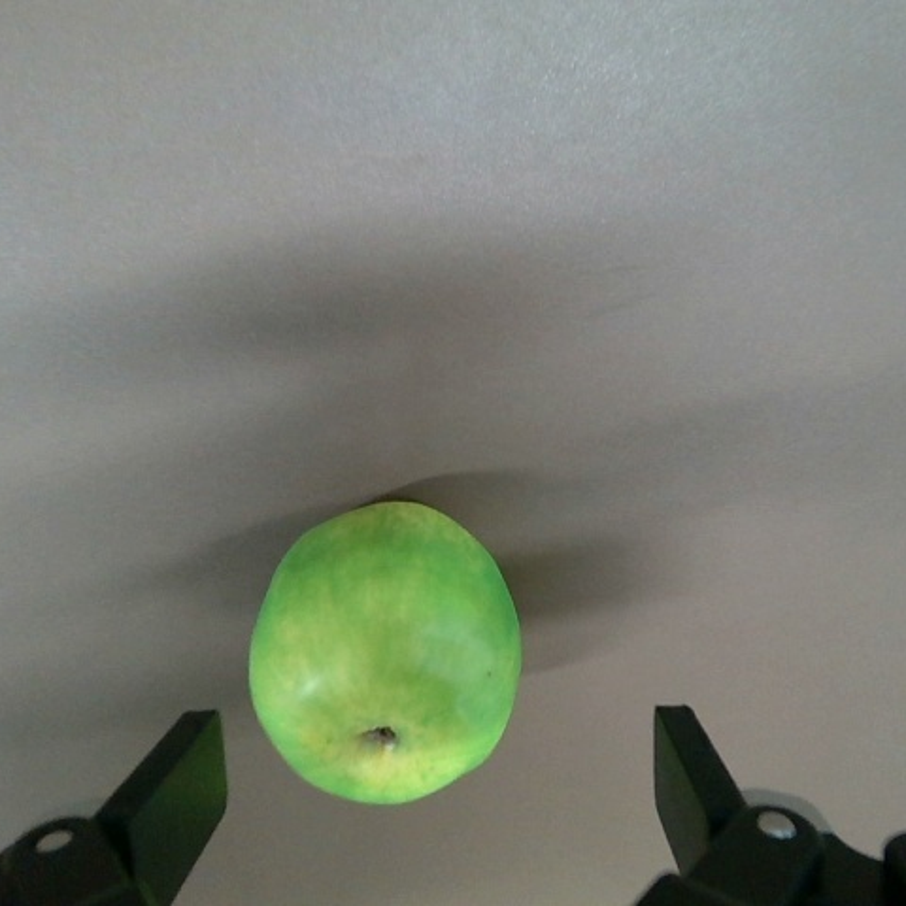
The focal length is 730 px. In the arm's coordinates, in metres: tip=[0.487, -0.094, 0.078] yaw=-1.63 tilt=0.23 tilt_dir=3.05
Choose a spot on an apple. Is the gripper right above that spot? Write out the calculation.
Apple: at (384, 652)
Where the gripper would land: (445, 653)
Offset right in the picture ≈ -0.015 m
Offset up in the picture ≈ 0.003 m
Picture right, in the arm's axes = (cos(yaw), sin(yaw)) = (cos(-1.63), sin(-1.63)) = (-0.059, -0.998)
Picture up, in the arm's axes = (-sin(yaw), cos(yaw)) = (0.998, -0.059)
Move = offset right × picture right + offset up × picture up = -0.015 × (-0.059, -0.998) + 0.003 × (0.998, -0.059) = (0.004, 0.015) m
Target = tip + move = (0.487, -0.094) + (0.004, 0.015) = (0.491, -0.079) m
Distance to move = √(0.004² + 0.015²) = 0.016 m
Lined up (within 0.02 m)? 0.016 < 0.02, so yes
